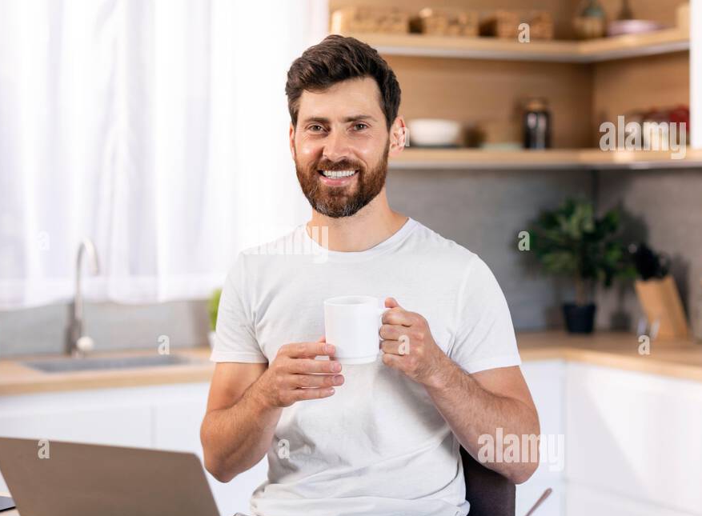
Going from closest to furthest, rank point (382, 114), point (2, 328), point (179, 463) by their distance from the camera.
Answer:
point (179, 463) < point (382, 114) < point (2, 328)

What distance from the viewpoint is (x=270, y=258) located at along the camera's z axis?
7.78ft

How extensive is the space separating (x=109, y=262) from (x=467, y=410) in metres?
2.00

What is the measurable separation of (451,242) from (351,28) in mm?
1793

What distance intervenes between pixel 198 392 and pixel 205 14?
1.24 meters

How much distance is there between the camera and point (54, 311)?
384 centimetres

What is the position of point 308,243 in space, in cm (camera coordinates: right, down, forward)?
(-8, -3, 234)

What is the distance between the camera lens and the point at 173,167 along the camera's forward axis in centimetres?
384

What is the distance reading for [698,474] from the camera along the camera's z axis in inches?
138

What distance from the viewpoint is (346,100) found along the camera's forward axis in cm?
228

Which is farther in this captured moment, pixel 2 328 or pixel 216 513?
pixel 2 328

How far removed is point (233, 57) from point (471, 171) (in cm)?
113

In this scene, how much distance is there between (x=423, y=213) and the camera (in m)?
4.47

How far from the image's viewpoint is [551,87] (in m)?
4.71

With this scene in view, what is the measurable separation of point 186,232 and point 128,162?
29 cm

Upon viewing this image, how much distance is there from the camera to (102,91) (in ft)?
12.3

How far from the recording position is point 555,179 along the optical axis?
187 inches

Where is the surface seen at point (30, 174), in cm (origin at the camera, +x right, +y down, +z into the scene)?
(-99, -26, 366)

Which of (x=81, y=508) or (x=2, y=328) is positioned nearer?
(x=81, y=508)

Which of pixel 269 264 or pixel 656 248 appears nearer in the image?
pixel 269 264

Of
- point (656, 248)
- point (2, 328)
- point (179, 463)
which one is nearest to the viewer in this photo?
point (179, 463)

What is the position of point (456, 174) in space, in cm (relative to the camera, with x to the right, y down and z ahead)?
(40, -32, 455)

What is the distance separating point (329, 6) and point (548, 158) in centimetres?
95
